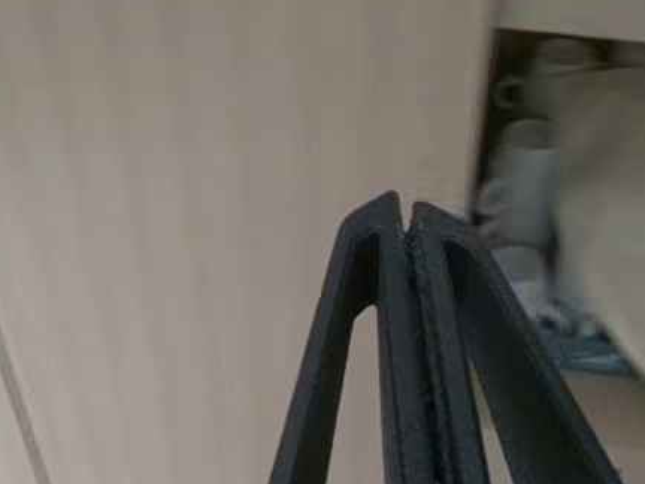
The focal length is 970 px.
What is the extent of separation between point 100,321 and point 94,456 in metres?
0.21

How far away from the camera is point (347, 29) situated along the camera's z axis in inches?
24.05

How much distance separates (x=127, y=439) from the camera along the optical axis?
95.2cm

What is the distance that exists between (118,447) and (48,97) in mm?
409

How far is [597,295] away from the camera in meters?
0.83

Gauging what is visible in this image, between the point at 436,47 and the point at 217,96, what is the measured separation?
15.4 cm

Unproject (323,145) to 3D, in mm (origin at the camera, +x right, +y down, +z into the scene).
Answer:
(1, -66, 673)

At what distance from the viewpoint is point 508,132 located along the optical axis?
0.89m

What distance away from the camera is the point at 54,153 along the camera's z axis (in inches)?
28.63

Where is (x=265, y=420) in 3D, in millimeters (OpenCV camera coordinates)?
(-52, 162, 880)

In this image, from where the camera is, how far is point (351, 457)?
88.9 centimetres

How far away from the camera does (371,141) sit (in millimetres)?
661

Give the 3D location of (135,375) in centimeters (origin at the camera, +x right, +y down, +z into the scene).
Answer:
(-17.0, 12.2, 88.2)

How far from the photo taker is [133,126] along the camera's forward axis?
695mm

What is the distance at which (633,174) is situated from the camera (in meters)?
0.83
